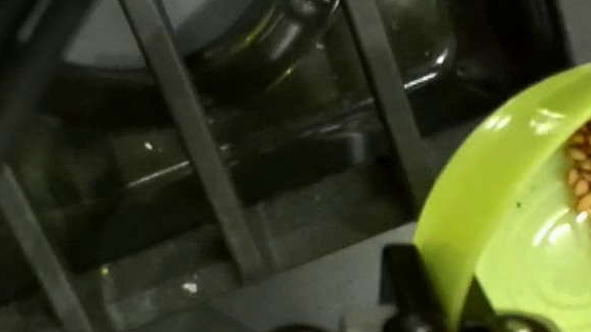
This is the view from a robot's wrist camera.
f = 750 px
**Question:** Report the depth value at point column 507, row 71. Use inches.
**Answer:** 10.4 inches

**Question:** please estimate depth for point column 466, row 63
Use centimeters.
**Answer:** 28.0 centimeters

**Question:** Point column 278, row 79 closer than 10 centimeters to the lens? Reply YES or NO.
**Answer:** NO

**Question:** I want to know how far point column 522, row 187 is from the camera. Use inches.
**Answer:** 5.5 inches

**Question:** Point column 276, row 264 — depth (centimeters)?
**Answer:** 25.2 centimeters

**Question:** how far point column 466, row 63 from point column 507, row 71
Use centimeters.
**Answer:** 2.0 centimeters

